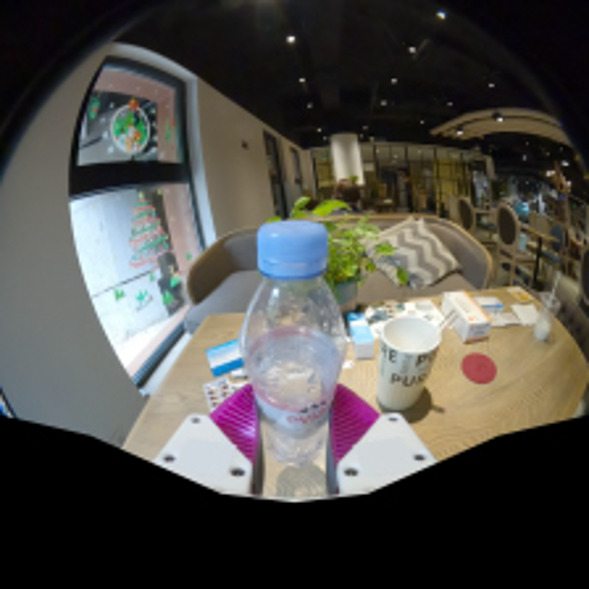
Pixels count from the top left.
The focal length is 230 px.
Question: Which sits in front relative to the camera, the spot at (135, 237) or the spot at (414, 251)?
Answer: spot at (135, 237)

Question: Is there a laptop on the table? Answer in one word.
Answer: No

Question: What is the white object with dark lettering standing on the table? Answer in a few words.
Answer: A paper cup

Question: Let me know the depth of the light blue cap located at (293, 251). Use inches.
Answer: 3.1

Question: In three-dimensional space, how far apart are the green potted plant located at (351, 243) and the white paper cup located at (406, 361) in inches?
Answer: 11.2

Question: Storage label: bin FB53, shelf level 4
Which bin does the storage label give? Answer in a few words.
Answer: Bin FB53

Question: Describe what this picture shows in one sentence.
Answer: A gripper with purple fingers holds a clear plastic bottle over a wooden table with a paper cup, small boxes and a plant, in a dim café-like room with a sofa and a window.

